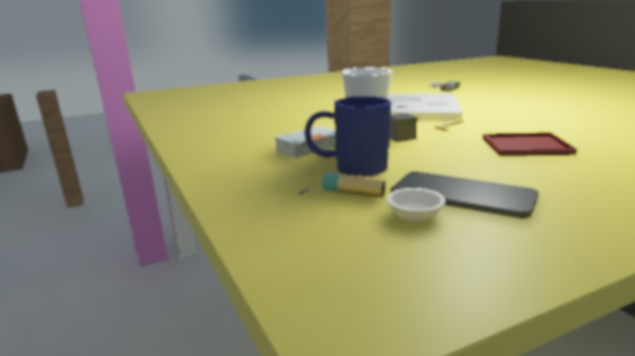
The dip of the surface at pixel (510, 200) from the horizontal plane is 1 deg.
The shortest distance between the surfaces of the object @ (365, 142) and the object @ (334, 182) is 4 centimetres.
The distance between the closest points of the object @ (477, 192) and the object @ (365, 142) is 3 centimetres.
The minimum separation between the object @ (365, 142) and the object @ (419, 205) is 9 centimetres.
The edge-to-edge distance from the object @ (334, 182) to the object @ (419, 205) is 2 centimetres.
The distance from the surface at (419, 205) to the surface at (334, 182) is 10 centimetres.
